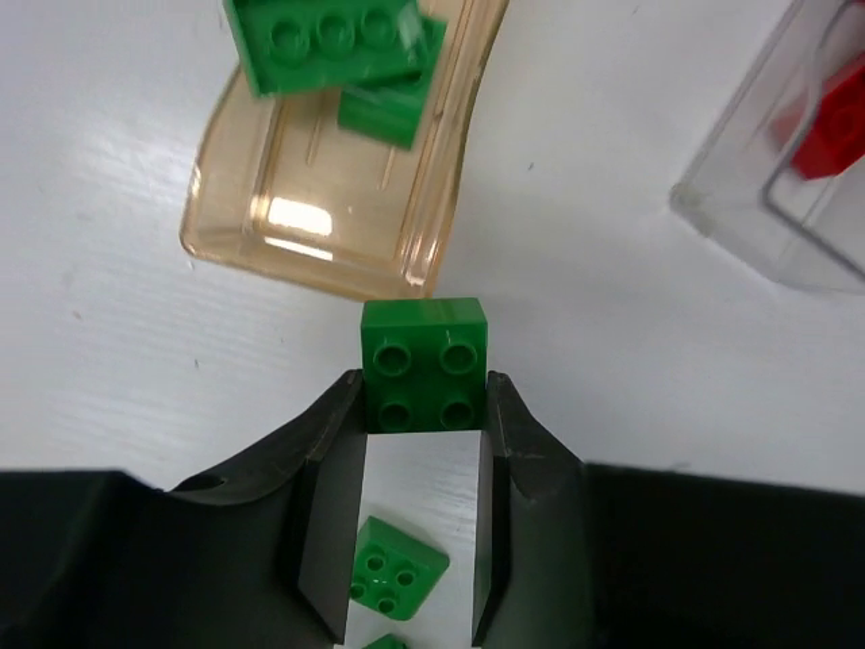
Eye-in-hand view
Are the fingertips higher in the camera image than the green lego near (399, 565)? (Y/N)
Y.
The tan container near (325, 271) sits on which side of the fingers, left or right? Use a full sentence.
To center on the tan container near (325, 271), the arm must translate left.
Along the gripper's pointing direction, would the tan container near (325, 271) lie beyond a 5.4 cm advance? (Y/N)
Y
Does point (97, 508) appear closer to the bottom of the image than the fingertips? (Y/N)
Y.
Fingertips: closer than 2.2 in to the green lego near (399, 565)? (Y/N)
N
